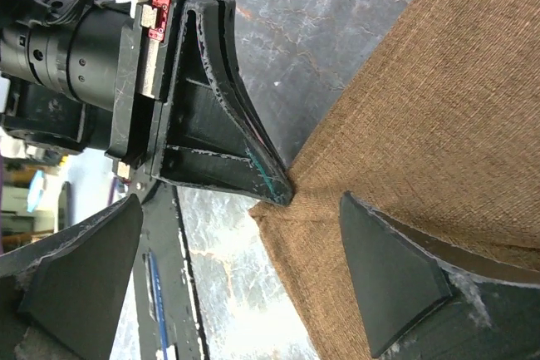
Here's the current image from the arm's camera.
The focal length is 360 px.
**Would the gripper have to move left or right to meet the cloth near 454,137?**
Easy: right.

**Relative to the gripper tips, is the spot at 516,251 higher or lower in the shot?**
The spot at 516,251 is lower in the shot.

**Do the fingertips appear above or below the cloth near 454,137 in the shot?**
In the shot, the fingertips are below the cloth near 454,137.

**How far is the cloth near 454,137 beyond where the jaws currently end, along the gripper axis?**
About 0.8 inches along the axis.

